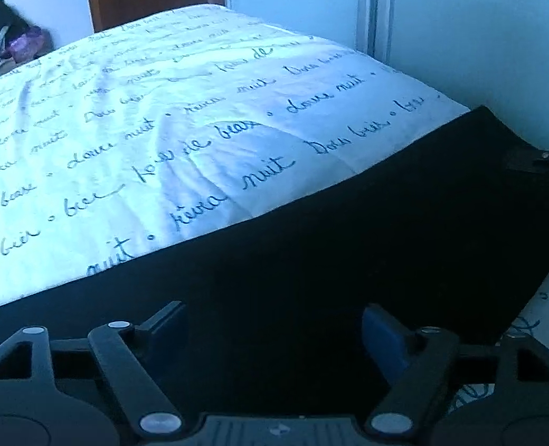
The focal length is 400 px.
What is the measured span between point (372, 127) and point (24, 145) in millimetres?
342

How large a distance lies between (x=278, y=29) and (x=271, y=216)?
1.230 feet

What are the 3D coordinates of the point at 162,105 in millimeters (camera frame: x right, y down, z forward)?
(-111, -116, 370)

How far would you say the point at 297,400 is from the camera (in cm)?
16.0

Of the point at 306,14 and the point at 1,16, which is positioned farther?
the point at 1,16

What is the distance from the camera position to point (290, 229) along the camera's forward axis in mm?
237

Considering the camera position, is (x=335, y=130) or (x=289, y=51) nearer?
(x=335, y=130)

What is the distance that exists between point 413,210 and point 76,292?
0.695ft

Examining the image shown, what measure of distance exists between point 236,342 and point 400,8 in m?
0.763

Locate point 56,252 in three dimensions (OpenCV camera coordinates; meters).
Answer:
(-0.146, 0.019, 0.235)

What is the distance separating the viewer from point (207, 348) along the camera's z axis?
18.0 centimetres

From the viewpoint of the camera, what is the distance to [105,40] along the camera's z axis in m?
0.578

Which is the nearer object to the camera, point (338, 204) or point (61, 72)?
point (338, 204)

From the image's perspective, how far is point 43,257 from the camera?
231 mm

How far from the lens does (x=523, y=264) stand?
20.1cm

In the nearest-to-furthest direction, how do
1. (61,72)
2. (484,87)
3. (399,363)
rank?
(399,363) < (61,72) < (484,87)

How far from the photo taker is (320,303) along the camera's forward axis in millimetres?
197

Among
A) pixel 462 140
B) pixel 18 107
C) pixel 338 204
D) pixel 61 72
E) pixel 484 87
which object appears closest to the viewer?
pixel 338 204

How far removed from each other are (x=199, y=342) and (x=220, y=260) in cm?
5.4

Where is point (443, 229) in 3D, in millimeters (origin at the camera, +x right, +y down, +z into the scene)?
(104, 4, 228)

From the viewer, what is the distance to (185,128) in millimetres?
332

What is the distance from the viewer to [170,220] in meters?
0.250

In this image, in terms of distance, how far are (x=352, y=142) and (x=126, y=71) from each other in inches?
12.56
